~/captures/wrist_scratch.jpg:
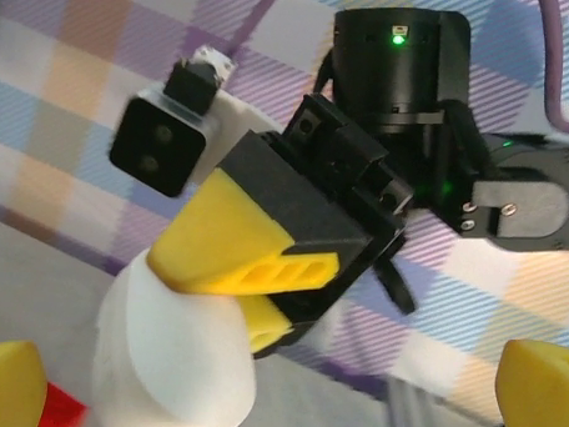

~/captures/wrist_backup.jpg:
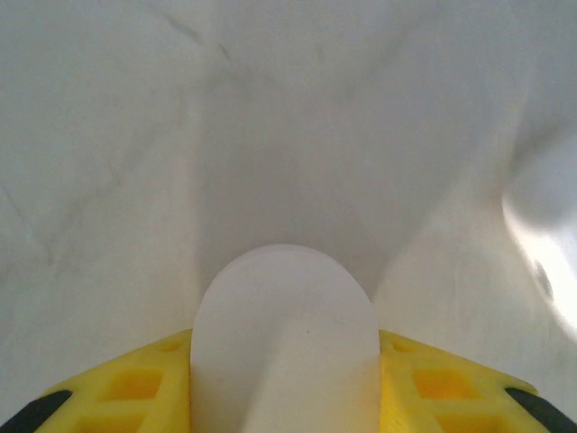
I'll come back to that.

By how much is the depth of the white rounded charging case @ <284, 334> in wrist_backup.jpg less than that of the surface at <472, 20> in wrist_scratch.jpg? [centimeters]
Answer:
52.9 cm.
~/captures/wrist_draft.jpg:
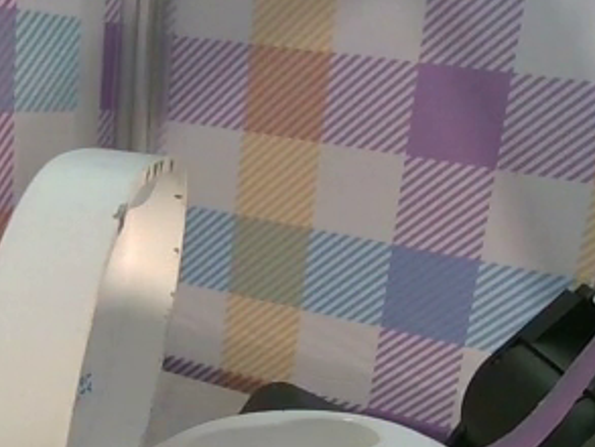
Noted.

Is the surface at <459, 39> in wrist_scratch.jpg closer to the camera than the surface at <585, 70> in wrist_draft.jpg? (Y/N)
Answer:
Y.
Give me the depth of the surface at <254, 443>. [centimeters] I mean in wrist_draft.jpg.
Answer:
8.6 cm.
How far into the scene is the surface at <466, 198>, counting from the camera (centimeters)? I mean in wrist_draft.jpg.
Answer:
76.5 cm.
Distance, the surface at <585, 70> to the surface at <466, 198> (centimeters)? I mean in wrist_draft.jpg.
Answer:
15.4 cm.
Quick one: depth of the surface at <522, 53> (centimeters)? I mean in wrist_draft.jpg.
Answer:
72.9 cm.
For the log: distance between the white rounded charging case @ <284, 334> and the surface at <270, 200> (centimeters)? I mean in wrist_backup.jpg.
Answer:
3.8 cm.
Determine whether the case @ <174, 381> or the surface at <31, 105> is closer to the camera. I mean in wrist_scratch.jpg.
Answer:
The case @ <174, 381>.
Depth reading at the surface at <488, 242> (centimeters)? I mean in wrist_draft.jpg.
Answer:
76.2 cm.
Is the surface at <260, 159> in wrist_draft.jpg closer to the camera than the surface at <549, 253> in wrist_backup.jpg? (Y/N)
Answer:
N.
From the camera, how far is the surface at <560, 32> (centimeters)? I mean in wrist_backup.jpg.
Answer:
10.1 cm.
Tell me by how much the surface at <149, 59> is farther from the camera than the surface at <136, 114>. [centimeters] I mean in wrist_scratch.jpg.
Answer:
44.3 cm.
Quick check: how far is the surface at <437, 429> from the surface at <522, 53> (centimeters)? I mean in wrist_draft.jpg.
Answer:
37.5 cm.
